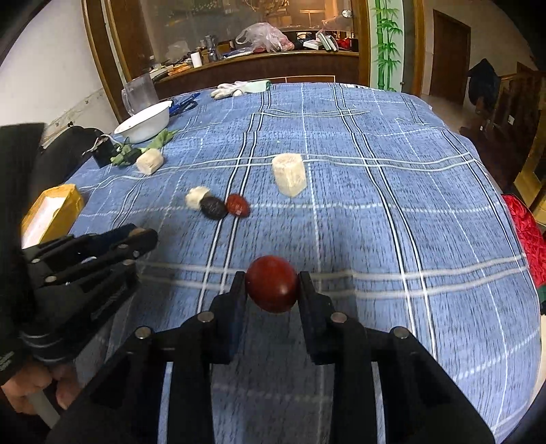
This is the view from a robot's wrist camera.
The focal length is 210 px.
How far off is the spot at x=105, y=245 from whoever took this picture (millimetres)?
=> 122 mm
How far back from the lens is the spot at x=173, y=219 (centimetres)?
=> 18.8 cm
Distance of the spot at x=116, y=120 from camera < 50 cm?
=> No
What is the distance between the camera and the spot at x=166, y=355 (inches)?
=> 2.4 in
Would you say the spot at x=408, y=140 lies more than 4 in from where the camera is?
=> Yes
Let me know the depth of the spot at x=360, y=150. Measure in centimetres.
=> 22.3 cm
